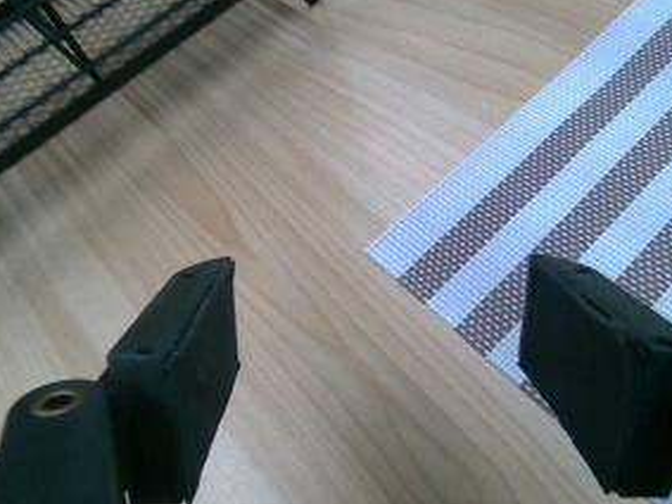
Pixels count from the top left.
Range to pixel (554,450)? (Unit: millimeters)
roughly 128 mm
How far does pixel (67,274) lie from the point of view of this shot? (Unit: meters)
roughly 0.180 m
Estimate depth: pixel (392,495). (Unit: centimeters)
roughly 12.9 cm
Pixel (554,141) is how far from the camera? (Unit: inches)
roughly 6.8 in
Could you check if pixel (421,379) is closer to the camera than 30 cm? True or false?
true
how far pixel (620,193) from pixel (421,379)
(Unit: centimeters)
roughly 8.5 cm
